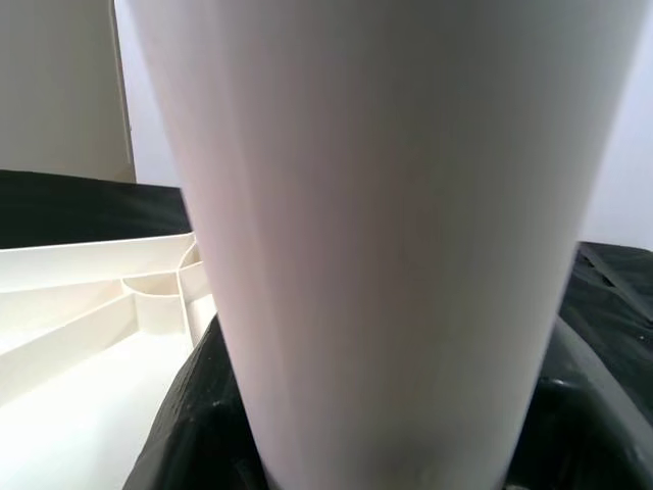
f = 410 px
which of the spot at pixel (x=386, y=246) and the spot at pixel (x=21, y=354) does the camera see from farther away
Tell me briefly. I'd go with the spot at pixel (x=21, y=354).
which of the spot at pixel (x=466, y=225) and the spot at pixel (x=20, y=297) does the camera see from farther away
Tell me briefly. I'd go with the spot at pixel (x=20, y=297).
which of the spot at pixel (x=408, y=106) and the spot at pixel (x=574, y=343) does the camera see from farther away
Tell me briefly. I'd go with the spot at pixel (x=574, y=343).
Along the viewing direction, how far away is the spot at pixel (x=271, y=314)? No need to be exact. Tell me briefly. It's roughly 5 centimeters from the lens.
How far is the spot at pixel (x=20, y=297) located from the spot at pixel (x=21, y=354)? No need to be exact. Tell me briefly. 5 centimeters
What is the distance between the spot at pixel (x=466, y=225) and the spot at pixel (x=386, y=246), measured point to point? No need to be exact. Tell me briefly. Close to 1 centimeter.
